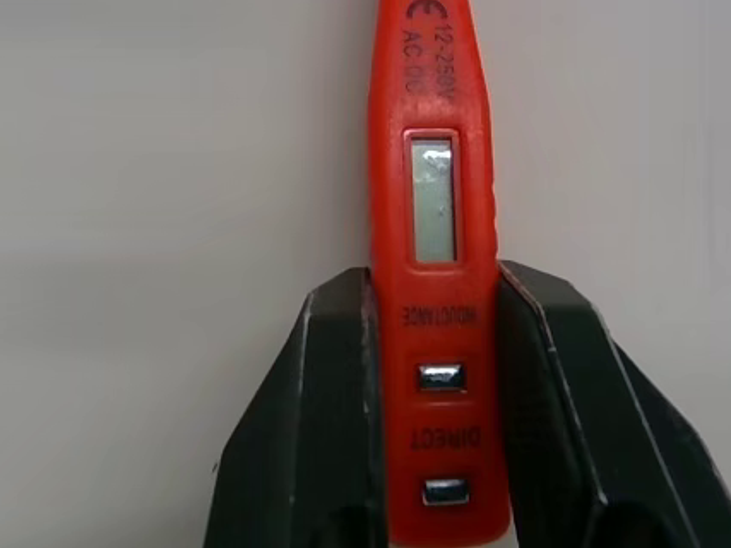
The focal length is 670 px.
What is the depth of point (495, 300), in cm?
8.6
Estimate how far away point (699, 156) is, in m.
0.112
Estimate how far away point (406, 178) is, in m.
0.087
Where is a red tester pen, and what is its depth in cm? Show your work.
Location: (433, 190)
Edges: (371, 201), (491, 195)
Span in the image = √((491 − 371)² + (201 − 195)²) = 120 px
Actual span ≈ 1.6 cm
Depth = focal length × actual span / span in the image = 670 × 1.6 / 120 = 8.9 cm
